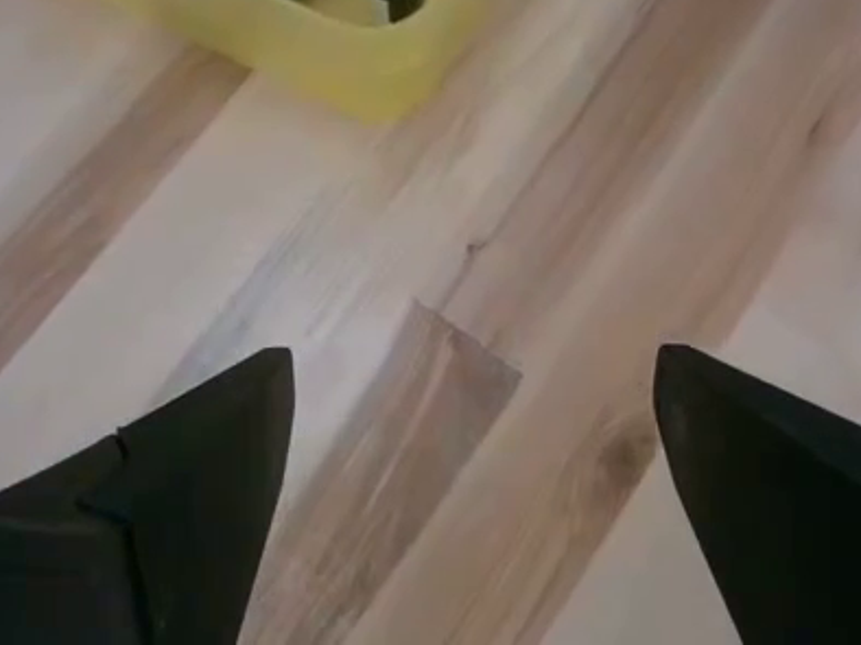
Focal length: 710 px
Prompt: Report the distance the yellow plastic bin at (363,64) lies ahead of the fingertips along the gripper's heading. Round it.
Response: 11 cm

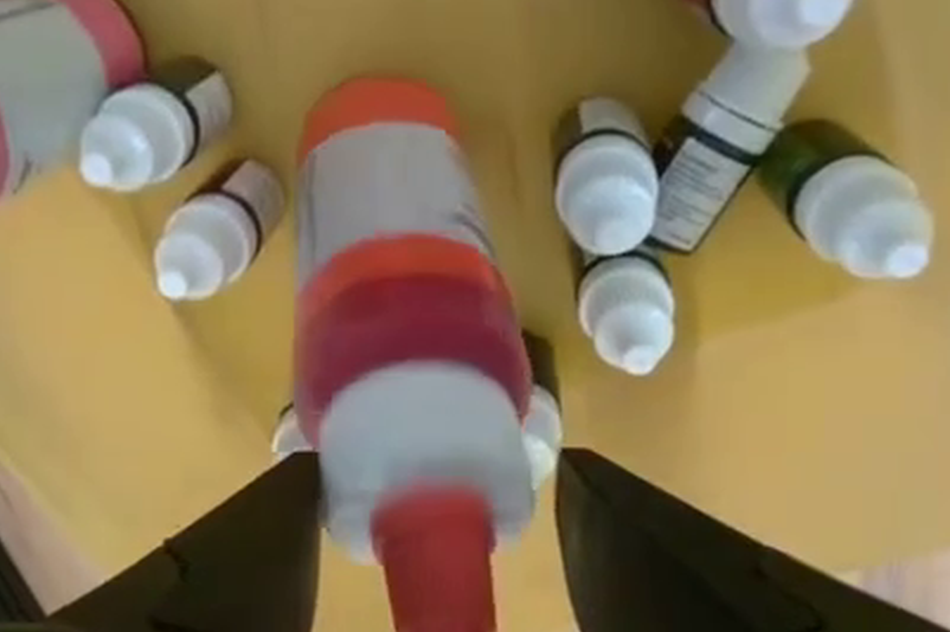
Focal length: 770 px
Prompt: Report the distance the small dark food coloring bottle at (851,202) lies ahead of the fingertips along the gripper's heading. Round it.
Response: 3 cm

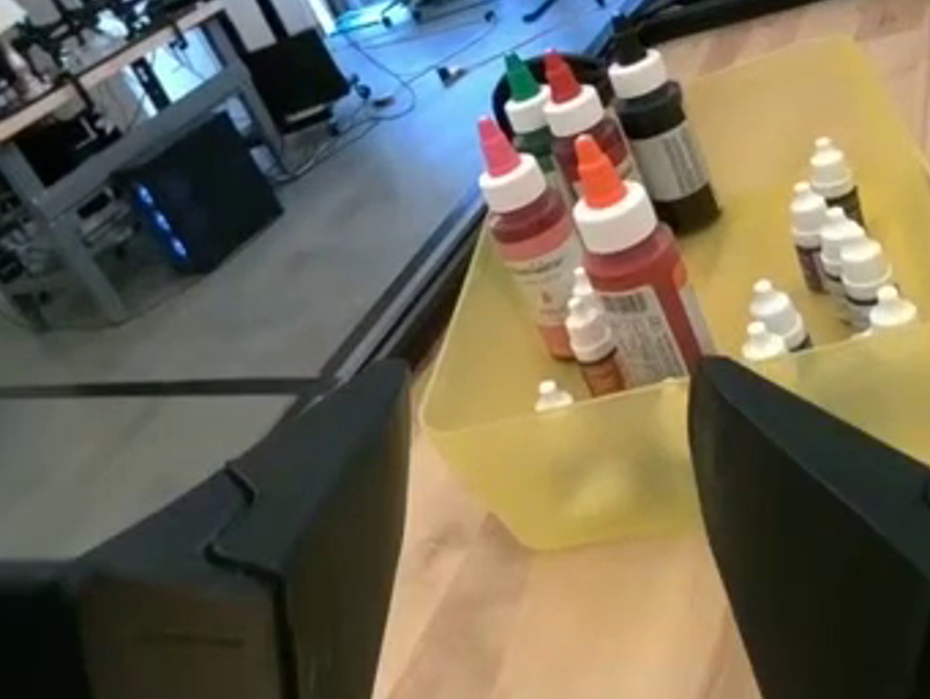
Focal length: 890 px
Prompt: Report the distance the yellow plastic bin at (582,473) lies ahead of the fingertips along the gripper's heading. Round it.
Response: 15 cm

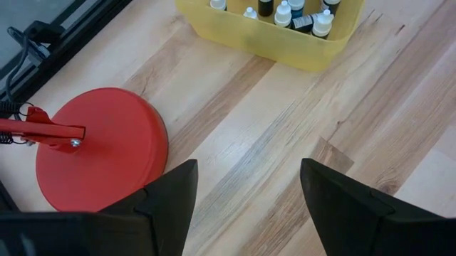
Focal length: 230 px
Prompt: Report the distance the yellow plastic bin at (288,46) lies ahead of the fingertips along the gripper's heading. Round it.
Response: 14 cm

